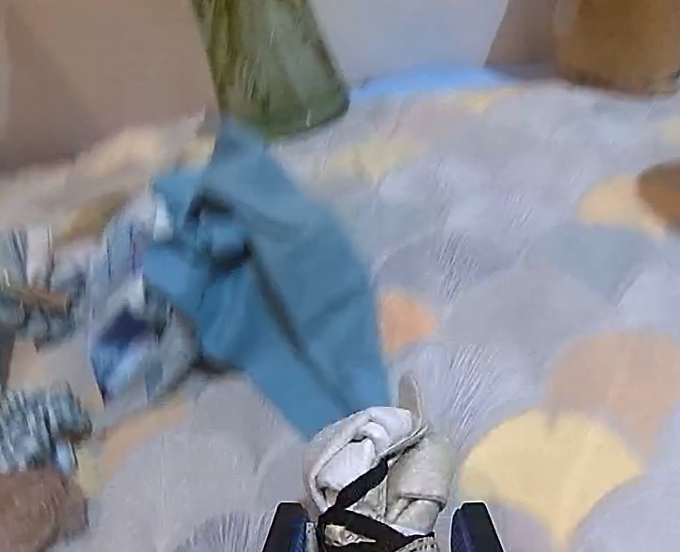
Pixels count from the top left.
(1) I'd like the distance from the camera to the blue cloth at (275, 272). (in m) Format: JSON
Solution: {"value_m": 0.194}
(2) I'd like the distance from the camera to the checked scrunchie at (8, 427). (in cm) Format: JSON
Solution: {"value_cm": 18.2}
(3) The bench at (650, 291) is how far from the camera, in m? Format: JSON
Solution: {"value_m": 0.201}
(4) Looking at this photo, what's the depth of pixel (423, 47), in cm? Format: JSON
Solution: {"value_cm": 41.8}
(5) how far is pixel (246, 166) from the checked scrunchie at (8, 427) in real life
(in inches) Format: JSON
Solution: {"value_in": 5.3}
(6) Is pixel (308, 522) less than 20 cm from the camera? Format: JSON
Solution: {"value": true}
